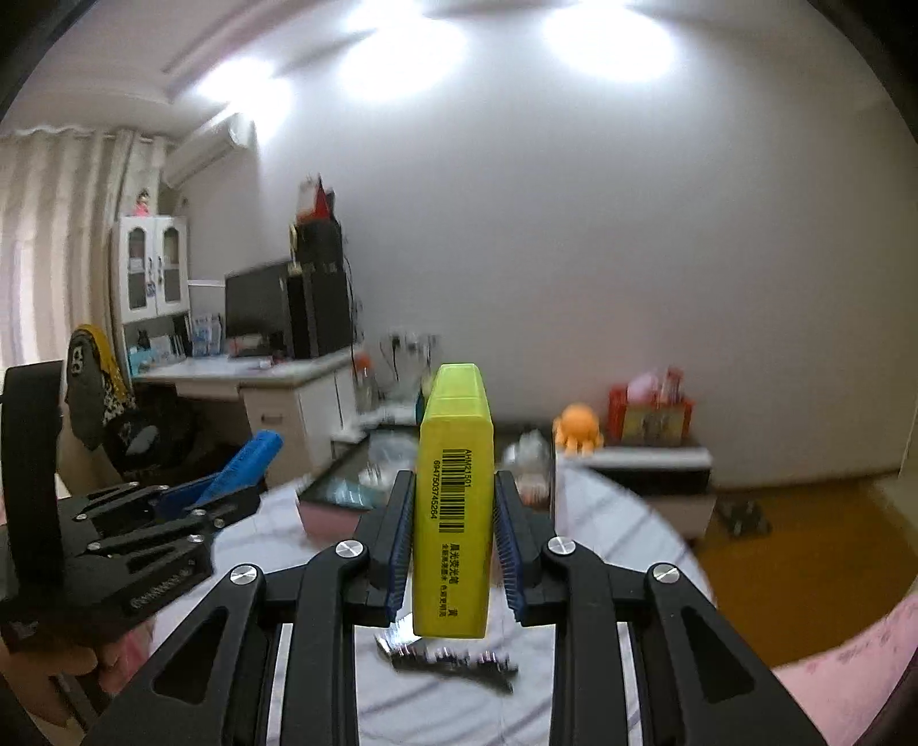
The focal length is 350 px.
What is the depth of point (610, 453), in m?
1.137
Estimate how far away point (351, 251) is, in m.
1.504
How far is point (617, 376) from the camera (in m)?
1.354
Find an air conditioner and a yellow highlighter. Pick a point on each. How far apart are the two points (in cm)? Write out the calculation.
Air conditioner: at (230, 133), depth ≈ 132.7 cm
Yellow highlighter: at (454, 493), depth ≈ 10.7 cm
Offset in the image plane ≈ 200.4 cm
Depth offset = 132.7 - 10.7 = 122.0 cm
Straight-line distance = √(offset in the image plane² + depth offset²) = √(200.4² + 122.0²) = 234.6 cm
